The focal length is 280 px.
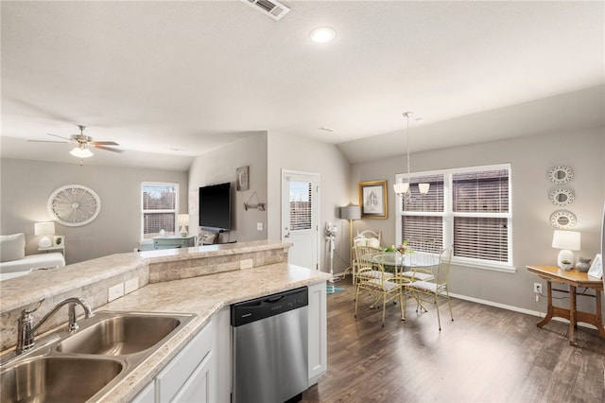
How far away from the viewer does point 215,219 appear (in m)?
5.62

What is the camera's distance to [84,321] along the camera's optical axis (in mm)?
1358

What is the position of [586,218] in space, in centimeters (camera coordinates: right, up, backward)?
(343, -20, -336)

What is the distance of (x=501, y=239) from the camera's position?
4090mm

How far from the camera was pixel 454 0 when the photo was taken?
1.67 metres

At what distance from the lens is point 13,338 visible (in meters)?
1.12

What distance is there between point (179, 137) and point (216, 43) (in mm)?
3245

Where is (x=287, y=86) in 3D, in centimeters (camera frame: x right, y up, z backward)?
(-15, 118, -285)

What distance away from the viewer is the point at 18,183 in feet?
17.6

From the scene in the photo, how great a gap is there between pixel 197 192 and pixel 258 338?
5.56 meters

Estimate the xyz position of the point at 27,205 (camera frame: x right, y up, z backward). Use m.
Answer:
(-5.35, -0.08, -5.42)

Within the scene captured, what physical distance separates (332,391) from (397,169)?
13.2ft

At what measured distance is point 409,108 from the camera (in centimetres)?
349

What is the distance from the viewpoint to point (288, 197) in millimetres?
4715

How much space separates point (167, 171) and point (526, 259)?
7.48m

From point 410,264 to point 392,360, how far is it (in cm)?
123

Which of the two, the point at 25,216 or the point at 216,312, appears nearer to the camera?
the point at 216,312

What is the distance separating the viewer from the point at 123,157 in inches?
244

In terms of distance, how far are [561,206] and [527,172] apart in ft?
1.90

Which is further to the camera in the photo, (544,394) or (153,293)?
(544,394)

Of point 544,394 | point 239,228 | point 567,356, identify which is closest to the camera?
point 544,394

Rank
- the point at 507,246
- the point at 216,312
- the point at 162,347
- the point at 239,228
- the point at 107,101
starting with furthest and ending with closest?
1. the point at 239,228
2. the point at 507,246
3. the point at 107,101
4. the point at 216,312
5. the point at 162,347

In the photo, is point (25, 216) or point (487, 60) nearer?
point (487, 60)
